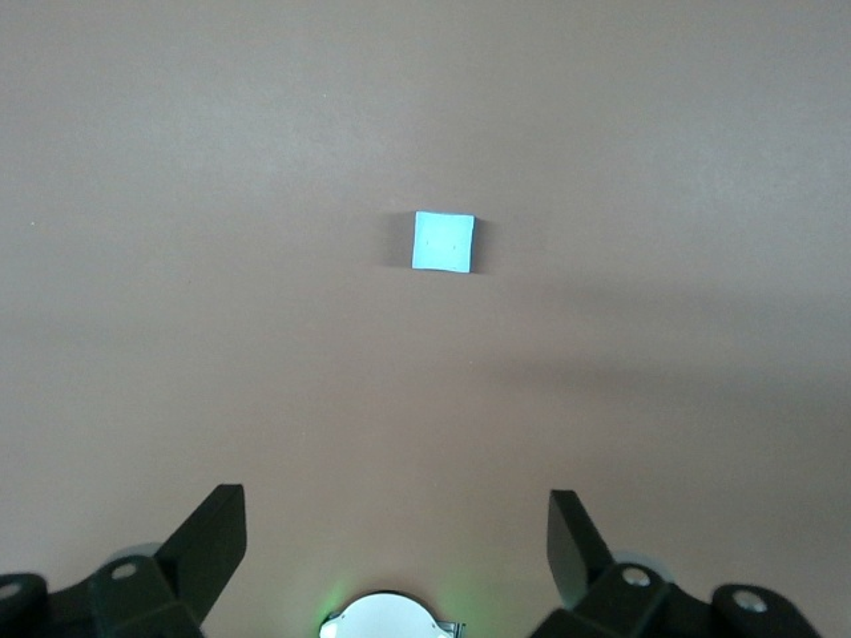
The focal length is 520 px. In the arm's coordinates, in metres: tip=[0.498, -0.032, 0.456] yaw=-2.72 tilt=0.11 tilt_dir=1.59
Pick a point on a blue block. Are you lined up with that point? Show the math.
Blue block: at (442, 233)
Spot straight below the gripper: (437, 305)
Offset right in the picture ≈ 0.008 m
Offset up in the picture ≈ 0.085 m
Picture right, in the arm's axes = (cos(yaw), sin(yaw)) = (cos(-2.72), sin(-2.72)) = (-0.912, -0.409)
Picture up, in the arm's axes = (-sin(yaw), cos(yaw)) = (0.409, -0.912)
Move = offset right × picture right + offset up × picture up = 0.008 × (-0.912, -0.409) + 0.085 × (0.409, -0.912) = (0.027, -0.081) m
Goal = tip + move = (0.498, -0.032) + (0.027, -0.081) = (0.525, -0.113) m
Length of the move = √(0.027² + (-0.081)²) = 0.085 m
Lined up (within 0.02 m)? 0.085 ≥ 0.02, so no
